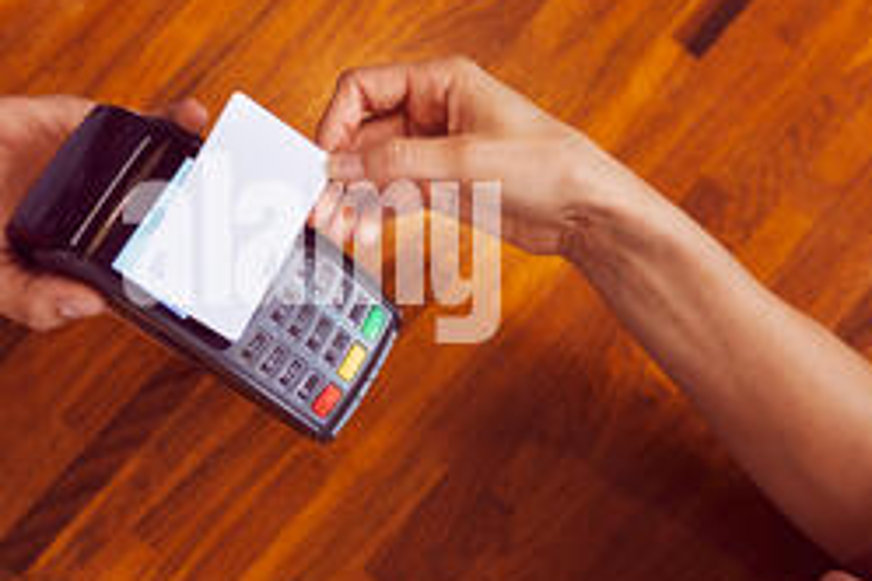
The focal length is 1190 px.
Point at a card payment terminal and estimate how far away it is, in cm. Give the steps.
Location: (285, 327)
Edges: (47, 169), (369, 386)
Span in pixels = √((369 − 47)² + (386 − 169)²) = 388 px
Real span ≈ 16.5 cm
Depth = focal length × real span ÷ span in pixels = 1190 × 16.5 ÷ 388 = 50.6 cm
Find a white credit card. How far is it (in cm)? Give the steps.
Location: (229, 218)
Edges: (173, 309), (288, 127)
Span in pixels = √((288 − 173)² + (309 − 127)²) = 215 px
Real span ≈ 8.4 cm
Depth = focal length × real span ÷ span in pixels = 1190 × 8.4 ÷ 215 = 46.5 cm
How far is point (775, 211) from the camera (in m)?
0.55
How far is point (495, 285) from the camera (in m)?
0.55
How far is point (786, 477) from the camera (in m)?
0.49
